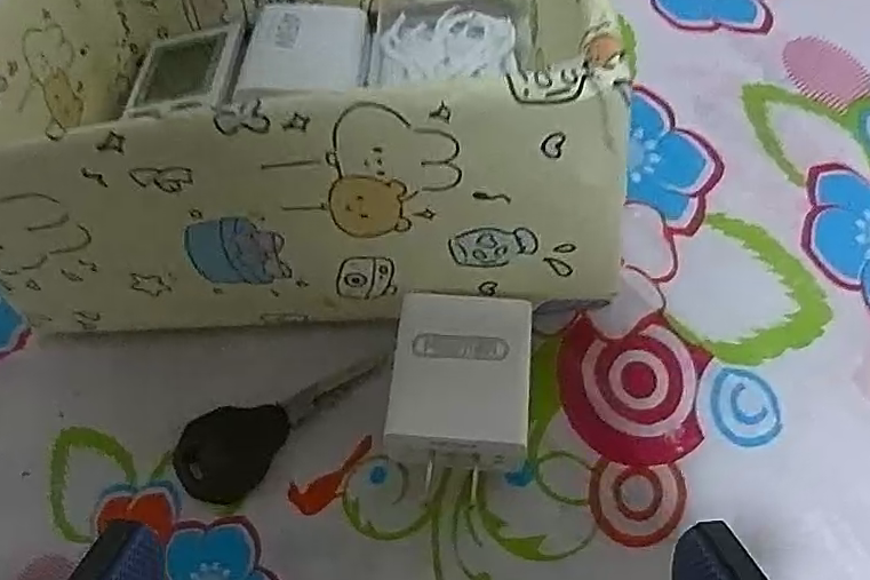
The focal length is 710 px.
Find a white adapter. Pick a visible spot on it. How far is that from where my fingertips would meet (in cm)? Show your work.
Where the fingertips would meet: at (422, 532), depth ~ 12.9 cm
White adapter: at (463, 352), depth ~ 19.9 cm
Forward = object depth - fingertip depth = 19.9 - 12.9 = 7.0 cm
Right of the fingertips ~ 1.2 cm
Down from the fingertips ~ -3.2 cm
Distance = sqrt(forward**2 + right**2 + down**2) = sqrt(7.0**2 + 1.2**2 + (-3.2)**2) = 7.8 cm
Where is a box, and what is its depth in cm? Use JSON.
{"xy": [279, 208], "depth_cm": 17.2}
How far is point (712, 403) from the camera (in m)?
0.210
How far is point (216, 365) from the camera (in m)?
0.231
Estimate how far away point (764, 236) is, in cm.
23.8
